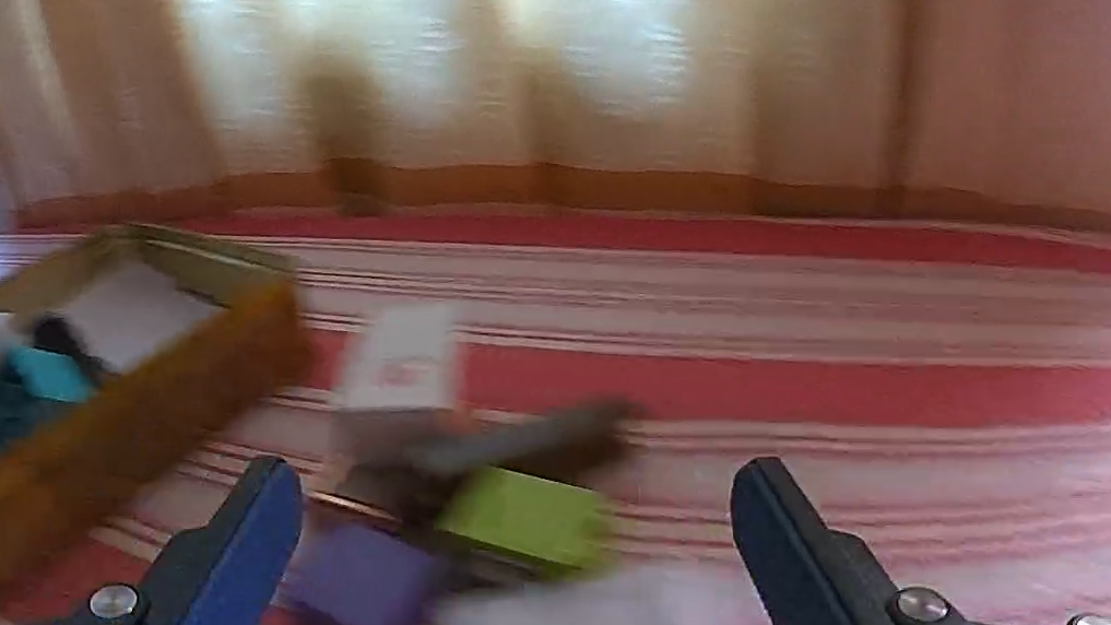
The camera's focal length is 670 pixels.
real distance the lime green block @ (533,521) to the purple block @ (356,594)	5.8 cm
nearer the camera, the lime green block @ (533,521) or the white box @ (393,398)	the lime green block
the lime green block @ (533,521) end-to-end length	4.7 cm
